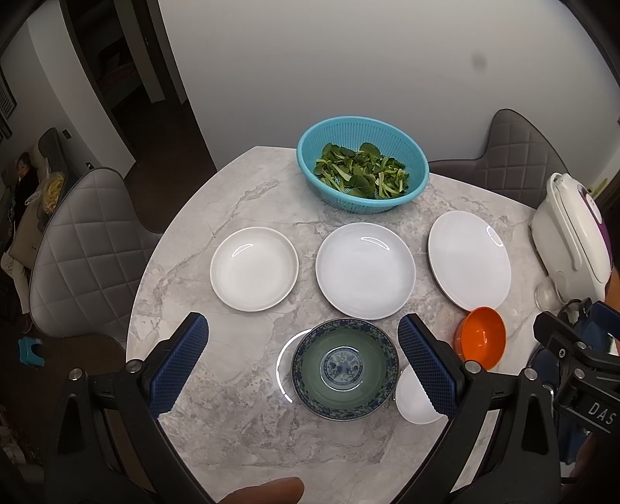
Along the viewing direction, how far away is the point at column 187, row 204? A rough figure will do.
about 19 inches
What distance is there between the point at column 267, row 102 and the point at column 386, row 251? A rough figure will do.
about 30 inches
Please determine whether the point at column 297, row 230 is closer to the camera than the point at column 267, row 102. (Y/N)
Y
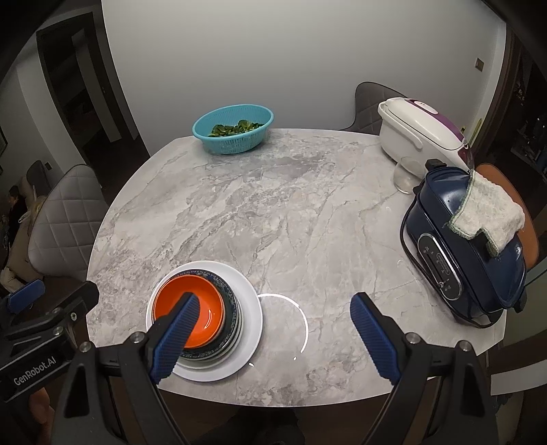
Along the viewing direction, how far away is the point at column 119, row 189? A rough figure will do.
about 66 inches
What distance is there between the point at column 331, row 92 and the point at column 139, row 154? A rough figure will do.
about 88 inches
Please determine whether the point at column 187, row 85 is closer to the camera than the point at column 139, row 154. (Y/N)
Y
